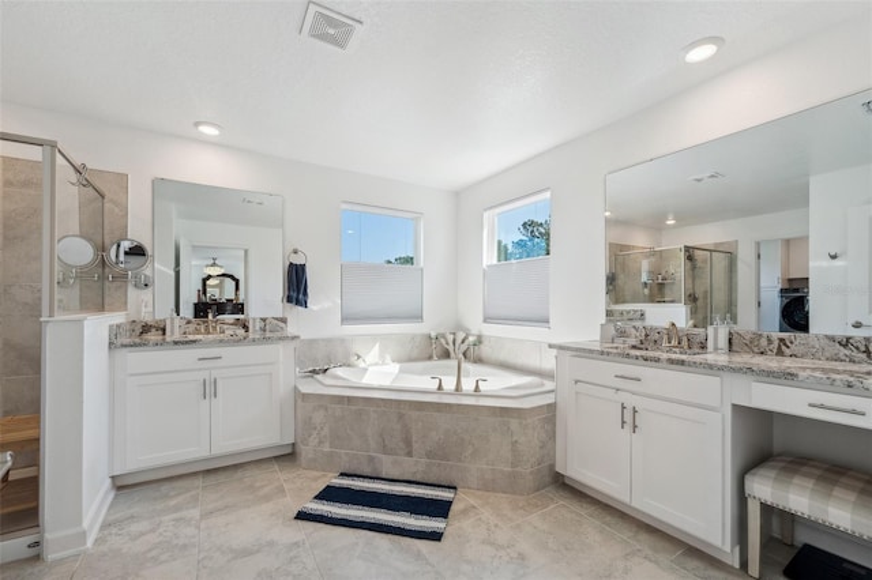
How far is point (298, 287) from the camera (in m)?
3.36
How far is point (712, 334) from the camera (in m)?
2.16
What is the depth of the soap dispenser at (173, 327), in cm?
288.9
